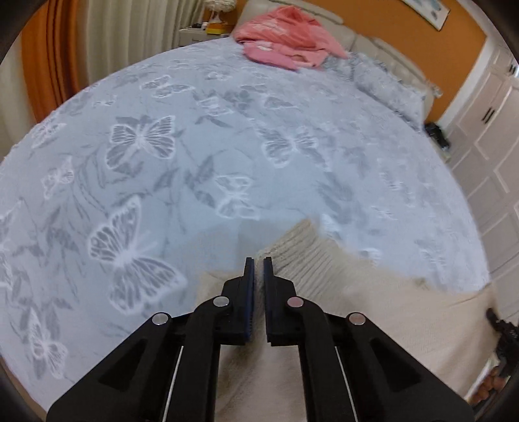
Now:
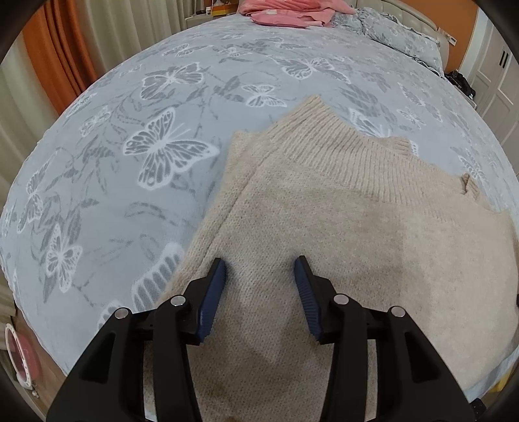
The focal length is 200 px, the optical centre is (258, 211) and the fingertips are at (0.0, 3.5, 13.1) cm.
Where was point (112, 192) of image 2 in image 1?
[84, 302]
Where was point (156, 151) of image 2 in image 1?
[123, 266]
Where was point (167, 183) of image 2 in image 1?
[139, 311]
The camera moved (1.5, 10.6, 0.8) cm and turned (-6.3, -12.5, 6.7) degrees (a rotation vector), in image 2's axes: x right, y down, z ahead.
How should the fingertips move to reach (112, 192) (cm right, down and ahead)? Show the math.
Match in image 1: (84, 302)
Lens distortion: too large to triangulate
Depth by eye ≈ 15.2 cm
Right of the camera ≈ -14.0 cm
Down from the camera ≈ -1.8 cm
Offset = (right, down, depth) - fingertips = (-14.0, -1.8, 15.2) - (0.0, 3.5, 13.1) = (-14.0, -5.3, 2.1) cm
If I closed now, would that point be between the fingertips? no
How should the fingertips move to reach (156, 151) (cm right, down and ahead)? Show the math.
Match in image 1: (123, 266)
Lens distortion: too large to triangulate
Depth by eye ≈ 17.4 cm
Right of the camera ≈ -10.2 cm
Down from the camera ≈ -5.9 cm
Offset = (right, down, depth) - fingertips = (-10.2, -5.9, 17.4) - (0.0, 3.5, 13.1) = (-10.2, -9.4, 4.3) cm
If I closed now, would that point be between the fingertips? no
